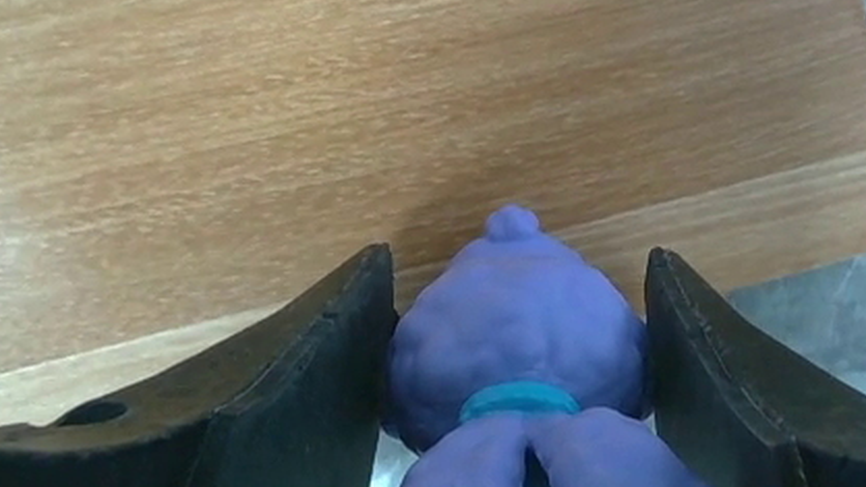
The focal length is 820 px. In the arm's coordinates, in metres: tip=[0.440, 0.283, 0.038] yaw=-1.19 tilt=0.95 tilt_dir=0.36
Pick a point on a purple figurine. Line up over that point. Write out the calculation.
Purple figurine: at (521, 349)
Spot straight below the gripper: (519, 249)
Offset right in the image ≈ 0.001 m
Offset up in the image ≈ -0.012 m
Image right, in the arm's axes = (cos(yaw), sin(yaw)) = (cos(-1.19), sin(-1.19)) = (0.372, -0.928)
Image up, in the arm's axes = (-sin(yaw), cos(yaw)) = (0.928, 0.372)
Move = offset right × image right + offset up × image up = 0.001 × (0.372, -0.928) + (-0.012) × (0.928, 0.372) = (-0.011, -0.005) m
Target = tip + move = (0.440, 0.283) + (-0.011, -0.005) = (0.429, 0.278) m
Distance to move = √((-0.011)² + (-0.005)²) = 0.012 m
Lined up already (within 0.02 m)? 0.012 < 0.02, so yes
